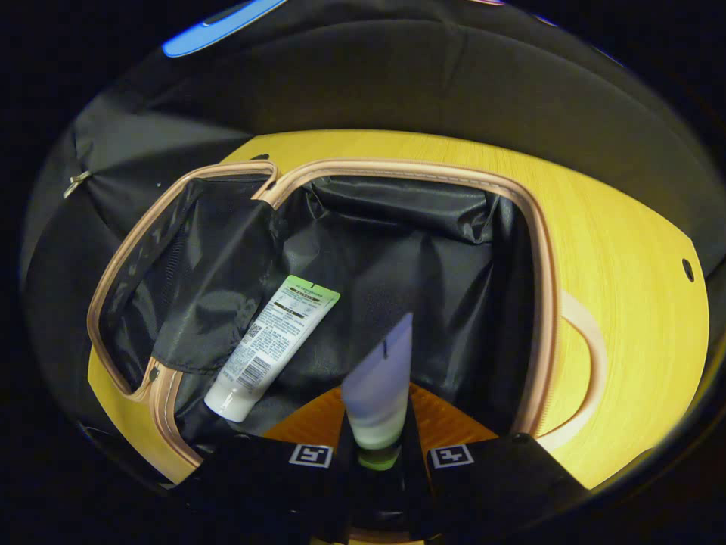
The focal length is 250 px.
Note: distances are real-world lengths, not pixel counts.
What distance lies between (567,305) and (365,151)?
0.360 m

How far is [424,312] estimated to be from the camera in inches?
7.18

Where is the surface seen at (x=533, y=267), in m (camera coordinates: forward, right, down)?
(0.127, 0.108, -0.004)

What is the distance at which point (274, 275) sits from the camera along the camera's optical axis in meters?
0.211

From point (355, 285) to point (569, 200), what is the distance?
1.071 feet

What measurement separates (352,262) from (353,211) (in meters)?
0.061

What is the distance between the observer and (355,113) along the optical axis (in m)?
0.328

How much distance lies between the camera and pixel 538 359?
92 mm

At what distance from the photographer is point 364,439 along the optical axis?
7.5 centimetres

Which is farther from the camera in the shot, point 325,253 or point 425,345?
point 325,253

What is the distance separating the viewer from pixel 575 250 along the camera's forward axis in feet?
0.654

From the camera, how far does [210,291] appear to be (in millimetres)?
155

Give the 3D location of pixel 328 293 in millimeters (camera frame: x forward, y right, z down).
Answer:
(205, -29, 20)

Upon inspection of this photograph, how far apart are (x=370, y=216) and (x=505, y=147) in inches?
11.67

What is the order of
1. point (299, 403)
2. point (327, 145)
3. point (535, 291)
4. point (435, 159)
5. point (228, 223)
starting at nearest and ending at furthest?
point (535, 291)
point (299, 403)
point (228, 223)
point (435, 159)
point (327, 145)

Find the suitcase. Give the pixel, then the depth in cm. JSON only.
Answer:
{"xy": [418, 171], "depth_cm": 18.5}

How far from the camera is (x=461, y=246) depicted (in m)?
0.207

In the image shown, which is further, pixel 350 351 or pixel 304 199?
pixel 304 199

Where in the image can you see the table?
(615, 249)

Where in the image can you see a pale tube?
(380,378)
